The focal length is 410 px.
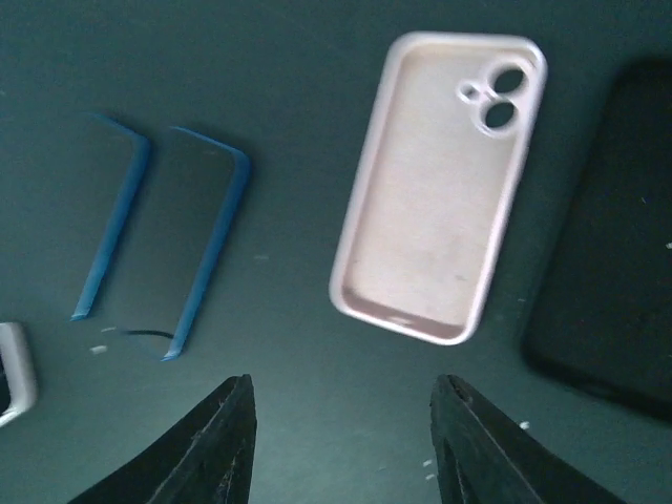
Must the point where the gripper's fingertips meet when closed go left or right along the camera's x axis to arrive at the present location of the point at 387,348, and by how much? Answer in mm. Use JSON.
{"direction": "right", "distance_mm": 27}

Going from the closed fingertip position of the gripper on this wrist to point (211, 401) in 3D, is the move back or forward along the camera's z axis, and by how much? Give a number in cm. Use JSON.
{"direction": "back", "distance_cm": 1.9}

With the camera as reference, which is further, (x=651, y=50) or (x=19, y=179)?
(x=19, y=179)

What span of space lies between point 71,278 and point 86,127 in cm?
11.5

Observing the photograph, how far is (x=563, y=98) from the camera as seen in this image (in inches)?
7.65

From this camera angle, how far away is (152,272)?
0.277 metres

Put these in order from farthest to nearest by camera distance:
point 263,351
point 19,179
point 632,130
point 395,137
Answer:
1. point 19,179
2. point 263,351
3. point 395,137
4. point 632,130

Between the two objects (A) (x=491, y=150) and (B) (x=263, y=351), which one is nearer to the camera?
(A) (x=491, y=150)

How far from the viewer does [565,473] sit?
0.054m

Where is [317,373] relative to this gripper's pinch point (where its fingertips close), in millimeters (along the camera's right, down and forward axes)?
(-11, 35, 140)

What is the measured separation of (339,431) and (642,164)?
0.648 ft

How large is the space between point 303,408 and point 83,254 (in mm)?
201

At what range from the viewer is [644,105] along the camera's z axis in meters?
0.179

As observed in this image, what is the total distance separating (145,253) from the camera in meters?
0.280

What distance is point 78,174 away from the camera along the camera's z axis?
30.8cm

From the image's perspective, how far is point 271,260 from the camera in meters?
0.250

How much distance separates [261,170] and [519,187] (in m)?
0.147

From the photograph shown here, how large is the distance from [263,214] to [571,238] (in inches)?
6.59

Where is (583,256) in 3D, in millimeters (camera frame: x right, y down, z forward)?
(114, 2, 185)

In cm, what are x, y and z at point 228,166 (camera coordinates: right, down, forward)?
(-6.4, -5.4, 25.6)

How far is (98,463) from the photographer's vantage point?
29.7 centimetres

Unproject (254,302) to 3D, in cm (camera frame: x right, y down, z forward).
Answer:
(-4.7, 3.1, 25.3)

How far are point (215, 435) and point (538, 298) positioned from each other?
17.0 cm

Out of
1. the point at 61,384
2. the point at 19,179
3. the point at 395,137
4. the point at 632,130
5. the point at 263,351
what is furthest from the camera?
the point at 19,179

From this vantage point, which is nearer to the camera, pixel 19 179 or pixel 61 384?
pixel 61 384

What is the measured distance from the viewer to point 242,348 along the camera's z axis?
0.255 metres

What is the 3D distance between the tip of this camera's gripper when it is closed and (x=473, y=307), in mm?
127
